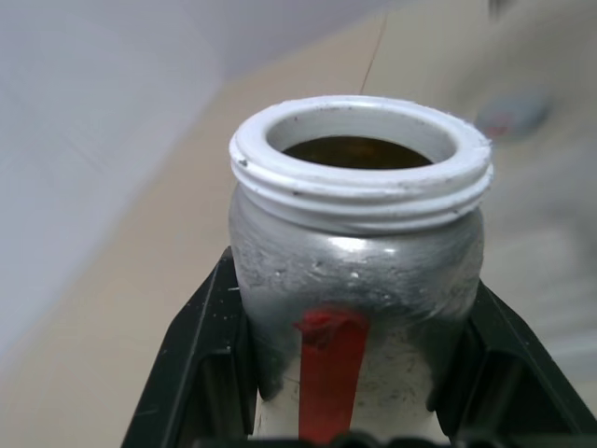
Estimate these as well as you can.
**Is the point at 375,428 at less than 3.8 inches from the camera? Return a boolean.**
true

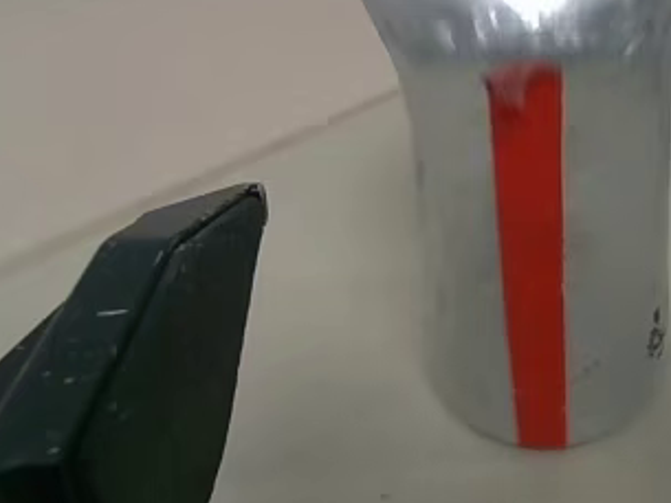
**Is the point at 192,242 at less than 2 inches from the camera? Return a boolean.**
false

